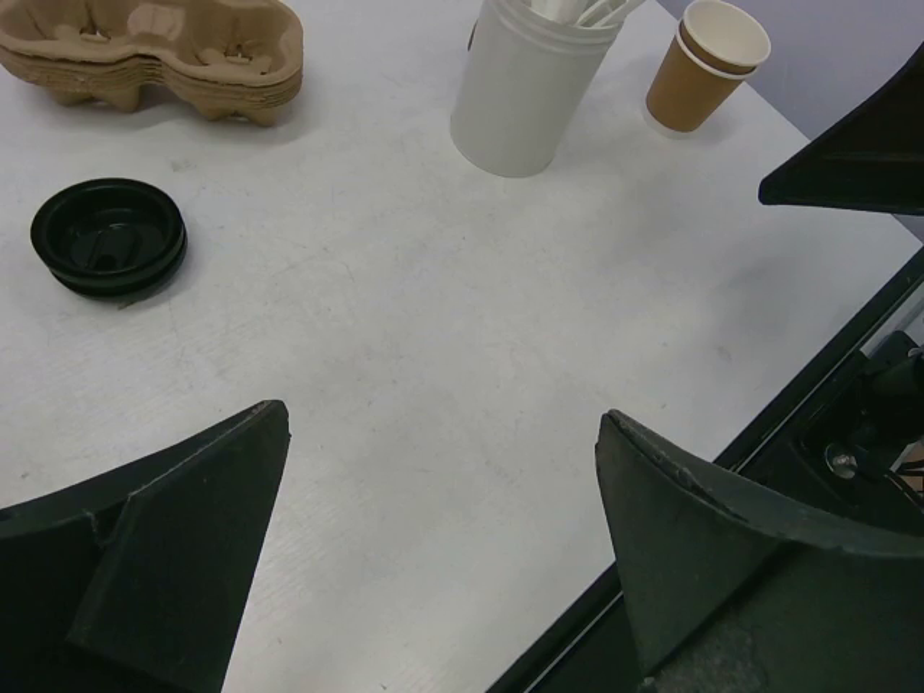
Operator check: the black lid @ (x=110, y=234) left or right of TCP? Answer: left
Going 17 cm along the direction the fingers point: short of the black lid @ (x=110, y=234) still? Yes or no? Answer: yes
